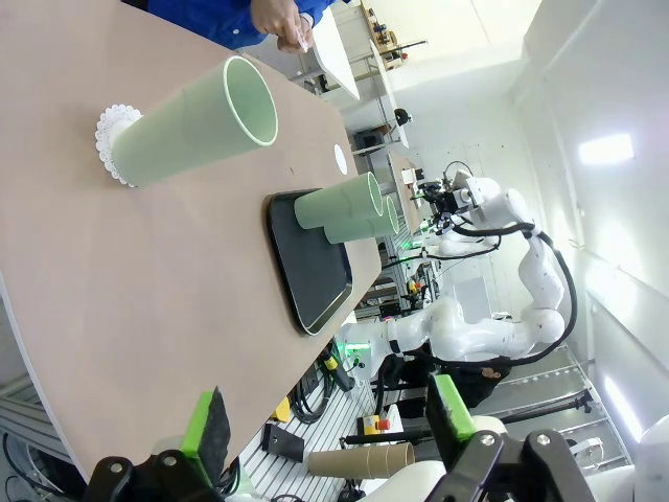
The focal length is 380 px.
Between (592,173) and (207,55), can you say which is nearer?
(207,55)

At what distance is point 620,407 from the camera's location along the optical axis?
8.792 feet

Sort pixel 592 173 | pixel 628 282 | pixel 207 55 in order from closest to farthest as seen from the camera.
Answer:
pixel 207 55
pixel 628 282
pixel 592 173

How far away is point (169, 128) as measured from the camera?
29.7 centimetres

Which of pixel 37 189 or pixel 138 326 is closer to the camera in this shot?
pixel 37 189

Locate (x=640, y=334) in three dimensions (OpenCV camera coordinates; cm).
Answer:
(266.5, 68.2, 246.4)

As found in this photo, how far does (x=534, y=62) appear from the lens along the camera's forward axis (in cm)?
366.9

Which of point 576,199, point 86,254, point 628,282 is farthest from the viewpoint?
point 576,199

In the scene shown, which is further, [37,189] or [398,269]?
[398,269]

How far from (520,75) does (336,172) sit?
4489 millimetres

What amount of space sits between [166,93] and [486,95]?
5407 mm

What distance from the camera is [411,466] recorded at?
465mm

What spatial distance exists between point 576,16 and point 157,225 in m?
3.717

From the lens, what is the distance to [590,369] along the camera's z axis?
12.134 feet

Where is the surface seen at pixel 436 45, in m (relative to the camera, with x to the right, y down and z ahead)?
(1.392, -2.825, 4.443)

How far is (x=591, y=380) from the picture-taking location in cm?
362.2

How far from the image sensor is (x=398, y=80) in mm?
3963

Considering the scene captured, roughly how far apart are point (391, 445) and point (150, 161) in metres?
0.773

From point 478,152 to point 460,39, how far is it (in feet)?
5.424

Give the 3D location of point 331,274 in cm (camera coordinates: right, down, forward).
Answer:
(-0.2, 4.2, 84.0)

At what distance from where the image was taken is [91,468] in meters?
0.235

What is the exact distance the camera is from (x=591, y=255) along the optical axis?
3.479 meters

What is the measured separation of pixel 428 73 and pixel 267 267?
403.8 centimetres
